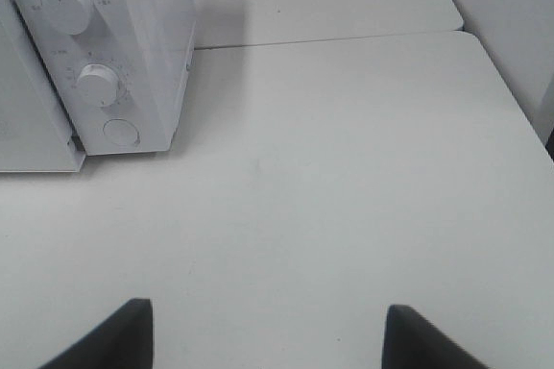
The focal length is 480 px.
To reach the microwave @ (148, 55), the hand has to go left.
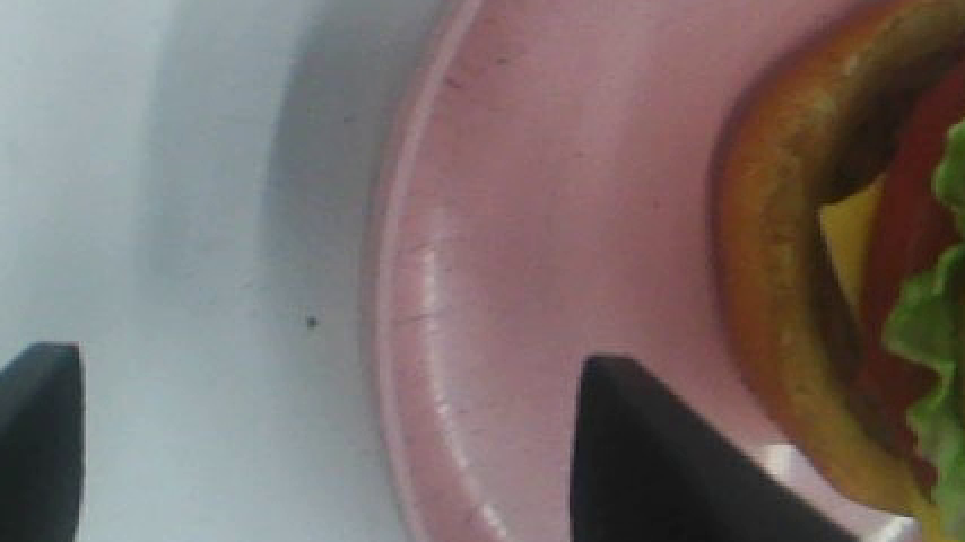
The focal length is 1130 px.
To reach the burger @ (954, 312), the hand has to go right.
